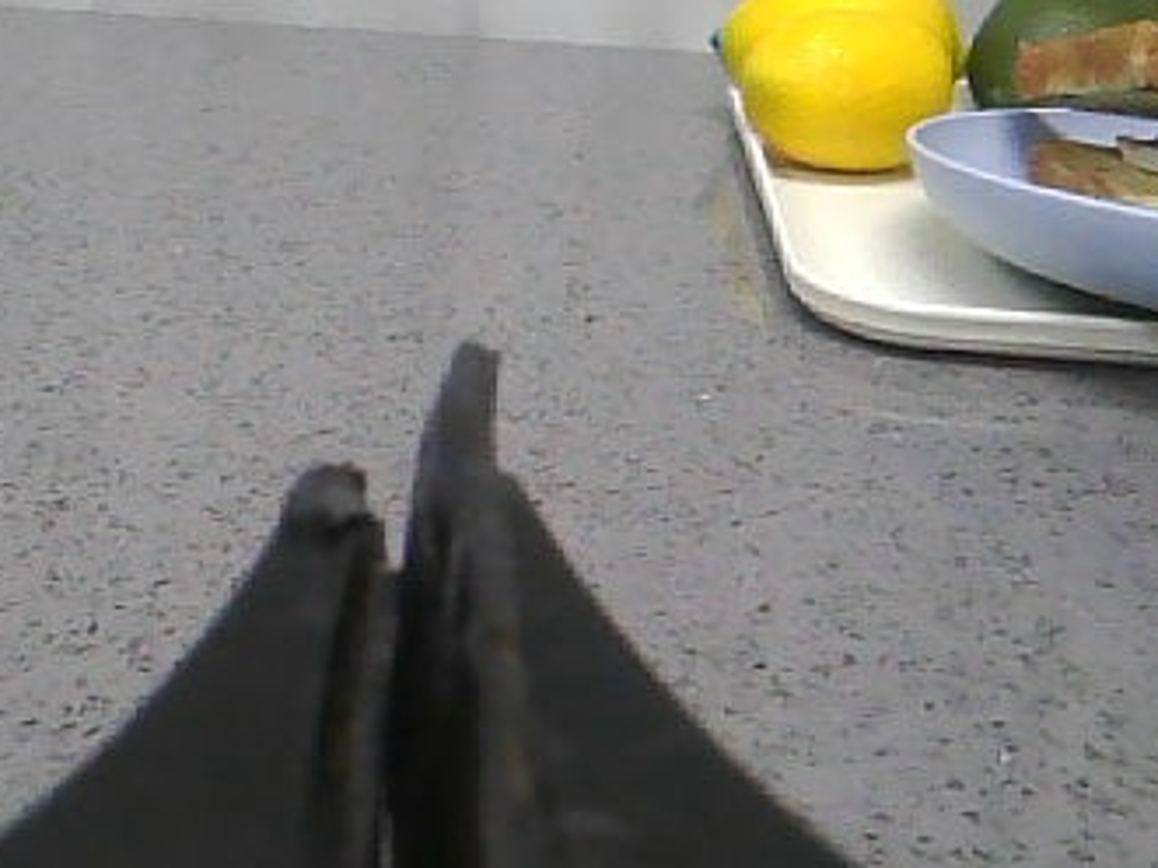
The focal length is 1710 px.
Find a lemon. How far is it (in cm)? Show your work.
Position in the image: (837, 85)
Edges: (743, 91), (949, 91)
Span in pixels = 949 - 743 = 206 px
Actual span: about 6.9 cm
Distance = focal length * actual span / span in pixels = 1710 * 6.9 / 206 = 57.3 cm
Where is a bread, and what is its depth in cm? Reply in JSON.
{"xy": [1135, 68], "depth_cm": 45.2}
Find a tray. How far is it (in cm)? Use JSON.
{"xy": [879, 264], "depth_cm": 51.2}
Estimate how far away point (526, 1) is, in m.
0.790
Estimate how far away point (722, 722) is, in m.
0.288
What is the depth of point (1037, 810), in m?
0.271
